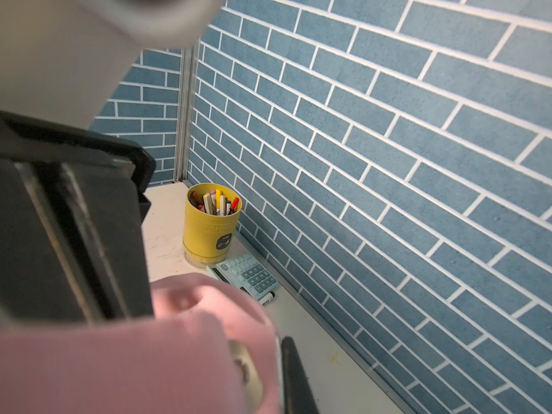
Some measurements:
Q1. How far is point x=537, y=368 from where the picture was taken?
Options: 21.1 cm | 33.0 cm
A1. 33.0 cm

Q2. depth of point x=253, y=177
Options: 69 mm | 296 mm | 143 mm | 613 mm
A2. 613 mm

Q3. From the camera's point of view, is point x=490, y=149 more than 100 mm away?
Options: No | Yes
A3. Yes

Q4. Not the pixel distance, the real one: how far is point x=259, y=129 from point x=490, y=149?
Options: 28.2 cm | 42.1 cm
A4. 42.1 cm

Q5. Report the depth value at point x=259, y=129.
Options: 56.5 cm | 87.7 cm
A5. 56.5 cm

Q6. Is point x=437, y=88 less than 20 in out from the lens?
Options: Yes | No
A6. Yes

